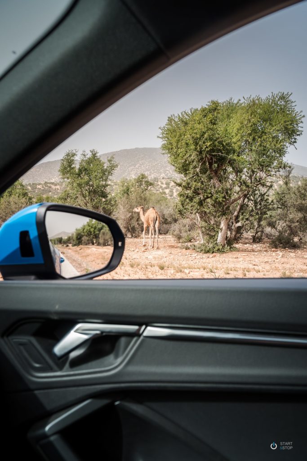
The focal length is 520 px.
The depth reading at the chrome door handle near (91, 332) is 91.7 cm.
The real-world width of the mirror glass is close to 14.7 cm.
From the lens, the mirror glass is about 99.4 cm away.
